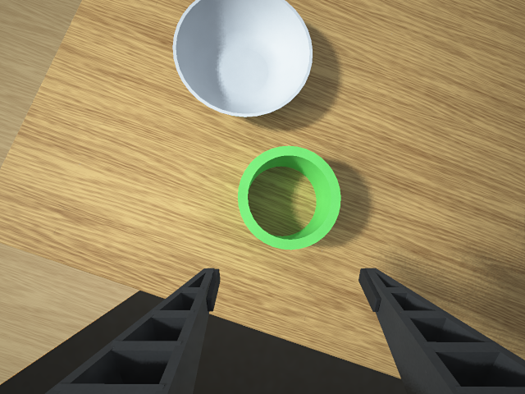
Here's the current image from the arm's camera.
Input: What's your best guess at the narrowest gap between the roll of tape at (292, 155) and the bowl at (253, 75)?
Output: 0.036 meters.
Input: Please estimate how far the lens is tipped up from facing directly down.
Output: 7°.
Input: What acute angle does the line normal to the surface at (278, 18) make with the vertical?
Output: 59°.
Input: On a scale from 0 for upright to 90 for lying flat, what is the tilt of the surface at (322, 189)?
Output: 0°.
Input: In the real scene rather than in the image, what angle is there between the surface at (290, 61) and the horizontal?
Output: 47°.
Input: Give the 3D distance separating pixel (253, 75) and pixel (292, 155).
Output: 0.116 meters.
